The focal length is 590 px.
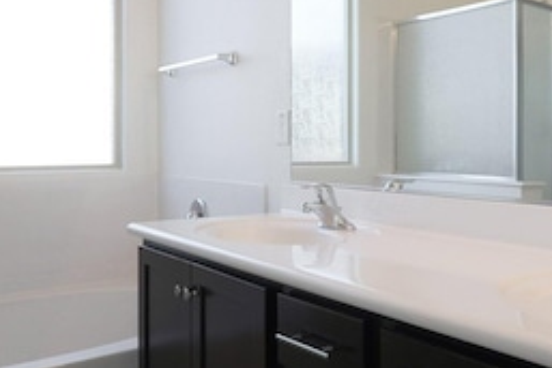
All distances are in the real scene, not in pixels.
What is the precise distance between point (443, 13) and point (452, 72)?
0.16 m

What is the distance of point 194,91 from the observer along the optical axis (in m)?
2.73

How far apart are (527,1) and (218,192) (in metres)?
1.56

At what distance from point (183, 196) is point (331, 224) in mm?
1229

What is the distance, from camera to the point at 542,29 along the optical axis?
4.19 feet

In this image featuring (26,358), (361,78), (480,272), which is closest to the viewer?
(480,272)

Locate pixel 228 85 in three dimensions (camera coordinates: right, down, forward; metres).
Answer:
(-0.18, -0.41, 2.46)

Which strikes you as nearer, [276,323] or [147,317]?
[276,323]

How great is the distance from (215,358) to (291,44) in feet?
3.62

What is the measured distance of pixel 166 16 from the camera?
117 inches

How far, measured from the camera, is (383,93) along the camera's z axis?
5.67ft

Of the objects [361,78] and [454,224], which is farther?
[361,78]

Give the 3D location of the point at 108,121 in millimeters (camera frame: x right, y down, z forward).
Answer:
(-805, -321, 3080)

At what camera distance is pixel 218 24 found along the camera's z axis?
2.52m

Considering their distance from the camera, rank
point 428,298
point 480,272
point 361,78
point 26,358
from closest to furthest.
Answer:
point 428,298 < point 480,272 < point 361,78 < point 26,358

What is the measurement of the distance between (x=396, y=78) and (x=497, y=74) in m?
0.35

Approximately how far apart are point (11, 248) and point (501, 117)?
2232 mm

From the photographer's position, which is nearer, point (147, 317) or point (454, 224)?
point (454, 224)

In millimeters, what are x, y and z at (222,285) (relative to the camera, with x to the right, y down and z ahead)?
(-109, 221, 1381)

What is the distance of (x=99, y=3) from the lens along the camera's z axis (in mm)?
3028

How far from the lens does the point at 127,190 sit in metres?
3.07

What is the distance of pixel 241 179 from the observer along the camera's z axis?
2.39m

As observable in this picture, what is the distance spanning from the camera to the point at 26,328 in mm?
2742
